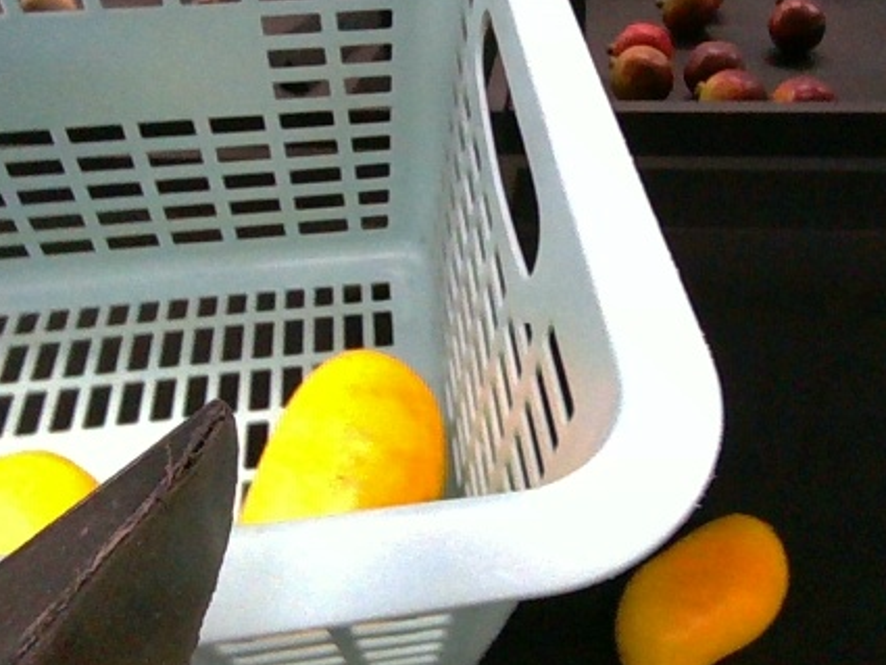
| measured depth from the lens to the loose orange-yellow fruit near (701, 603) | 0.393m. |
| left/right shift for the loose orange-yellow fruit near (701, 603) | Right 0.083m. |
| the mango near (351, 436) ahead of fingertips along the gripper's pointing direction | 0.117m. |
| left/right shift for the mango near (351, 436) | Left 0.057m. |
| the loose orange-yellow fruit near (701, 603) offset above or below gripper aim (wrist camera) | Down 0.272m. |
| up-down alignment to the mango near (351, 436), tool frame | Down 0.108m. |
